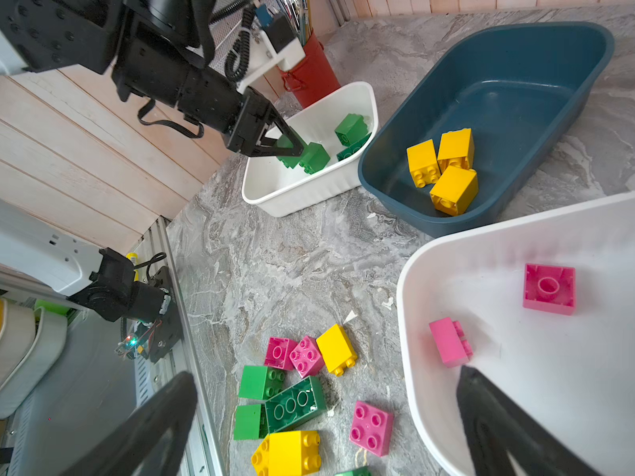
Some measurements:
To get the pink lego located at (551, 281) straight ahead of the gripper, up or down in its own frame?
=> Down
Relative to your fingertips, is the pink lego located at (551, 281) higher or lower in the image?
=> Higher
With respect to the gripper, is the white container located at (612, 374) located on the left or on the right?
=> Right
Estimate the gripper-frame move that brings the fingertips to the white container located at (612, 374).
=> 20.9 centimetres right, then 8.2 centimetres down, then 6.4 centimetres forward
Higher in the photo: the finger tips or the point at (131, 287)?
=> The point at (131, 287)
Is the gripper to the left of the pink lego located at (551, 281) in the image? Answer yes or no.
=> Yes
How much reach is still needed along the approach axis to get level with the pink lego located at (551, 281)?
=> 11.3 centimetres
